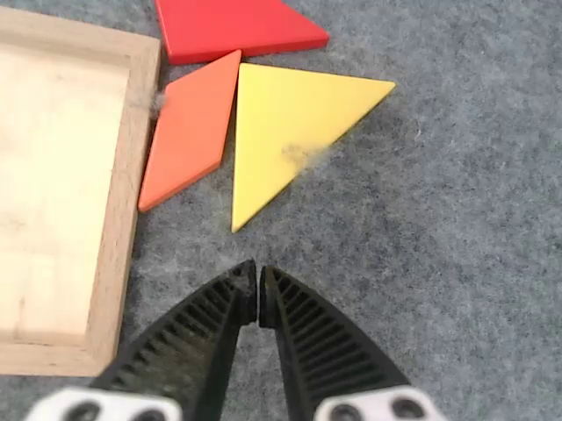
### Depth reading at the square wooden tray at (53, 175) in inches? Format: JSON
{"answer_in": 5.4}

### Depth estimate for the red triangle at (233, 26), please. In inches, please. Format: JSON
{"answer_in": 6.4}

### From where this photo was taken, how far away is the surface at (325, 58) in inches? Format: JSON
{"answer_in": 6.9}

### Tell me how far into the scene the yellow triangle at (281, 123) sits, measured from the camera. In inches, please. Format: JSON
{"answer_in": 6.2}

### Along the viewing direction, how far away is the orange parallelogram at (191, 127) in inches? Format: JSON
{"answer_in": 5.8}

### Quick one: the surface at (53, 146) nearer the lens than the surface at (327, 17)? Format: JSON
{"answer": true}

